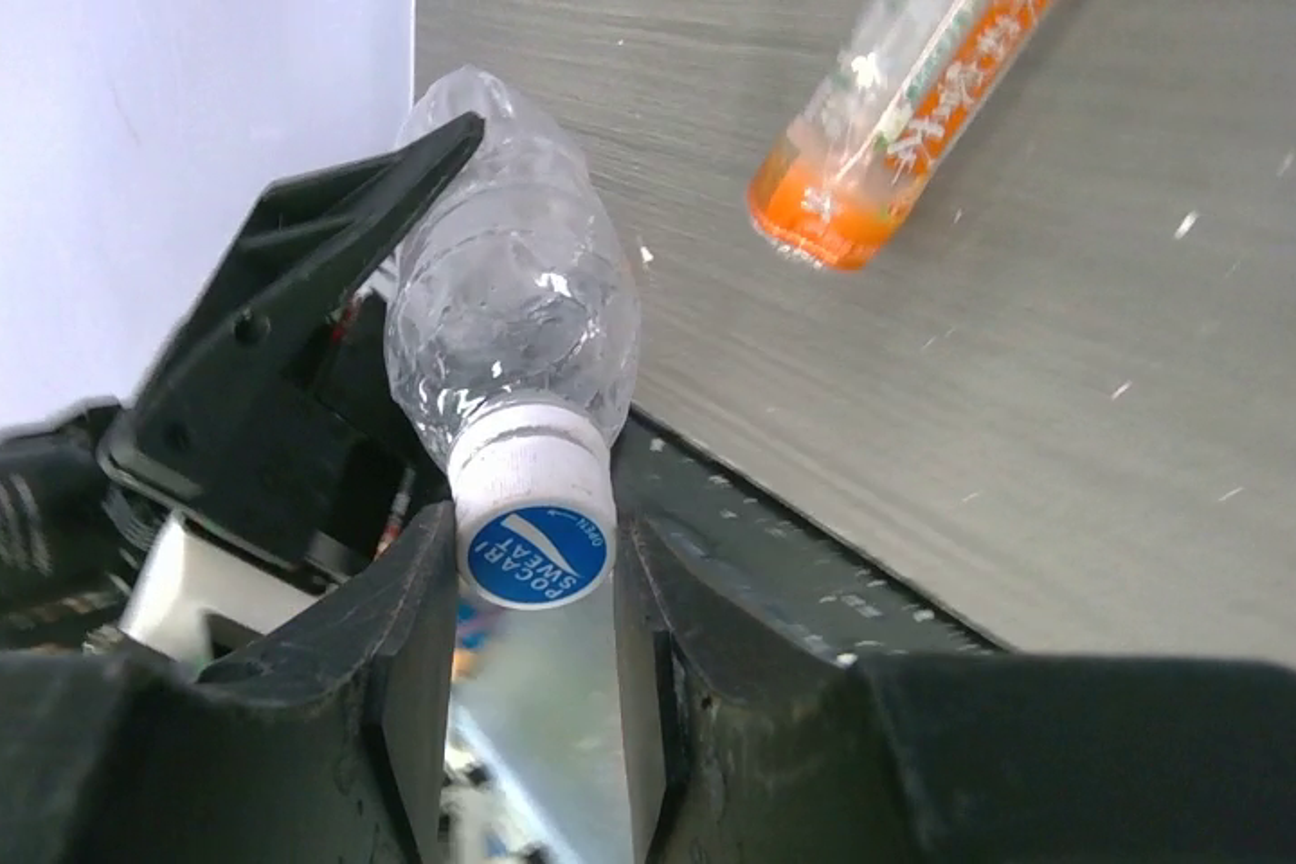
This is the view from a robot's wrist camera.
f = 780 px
Is `depth(the white cap @ (530,459)) - depth(the orange-labelled bottle @ (837,184))` positive or negative? Answer: Negative
Turn the image a quarter turn anticlockwise: which of the white cap @ (530,459) or the orange-labelled bottle @ (837,184) is then nearer the left-hand edge? Answer: The orange-labelled bottle
If a line-scan sensor read this frame column by column starting from the left edge, which would it capture first, the orange-labelled bottle @ (837,184) or the white cap @ (530,459)? Answer: The white cap
Sorting objects by depth in ascending order, with depth measured from the camera, which comes last, the white cap @ (530,459) or the orange-labelled bottle @ (837,184)? Answer: The orange-labelled bottle
In a Ken Burns effect going from the orange-labelled bottle @ (837,184) to the white cap @ (530,459), does the view drift right or left? Answer: Left
